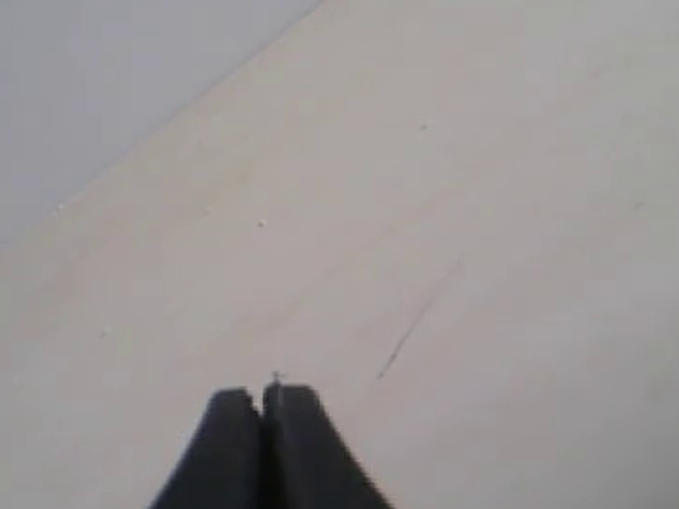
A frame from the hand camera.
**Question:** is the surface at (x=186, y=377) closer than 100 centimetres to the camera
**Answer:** yes

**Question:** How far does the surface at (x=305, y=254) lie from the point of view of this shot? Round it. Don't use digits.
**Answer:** forty-seven centimetres

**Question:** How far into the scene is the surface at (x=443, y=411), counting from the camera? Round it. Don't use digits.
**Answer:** thirty-five centimetres

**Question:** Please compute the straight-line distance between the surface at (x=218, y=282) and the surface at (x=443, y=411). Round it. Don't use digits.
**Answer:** eighteen centimetres

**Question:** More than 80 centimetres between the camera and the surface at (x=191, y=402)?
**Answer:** no

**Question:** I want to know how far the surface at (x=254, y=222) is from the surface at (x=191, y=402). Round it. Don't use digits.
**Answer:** twelve centimetres

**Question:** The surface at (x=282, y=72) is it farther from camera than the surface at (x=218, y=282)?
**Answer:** yes

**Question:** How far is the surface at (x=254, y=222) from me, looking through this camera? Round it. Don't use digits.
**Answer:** fifty-two centimetres

